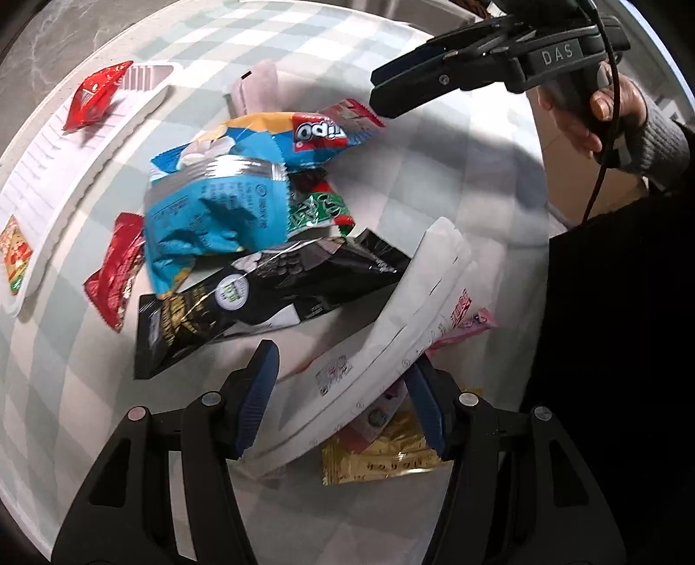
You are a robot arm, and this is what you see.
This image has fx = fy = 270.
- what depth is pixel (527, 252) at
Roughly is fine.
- 227 mm
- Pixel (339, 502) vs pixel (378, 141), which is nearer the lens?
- Pixel (339, 502)
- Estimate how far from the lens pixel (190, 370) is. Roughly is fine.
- 144 mm
